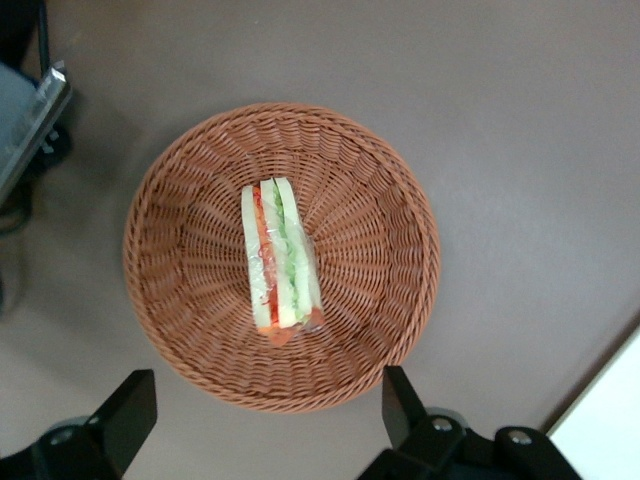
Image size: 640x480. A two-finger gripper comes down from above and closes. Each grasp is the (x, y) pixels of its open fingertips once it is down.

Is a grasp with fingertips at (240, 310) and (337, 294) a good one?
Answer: Yes

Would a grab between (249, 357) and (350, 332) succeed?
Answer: No

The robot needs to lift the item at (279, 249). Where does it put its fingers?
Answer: [[235, 302], [329, 269]]

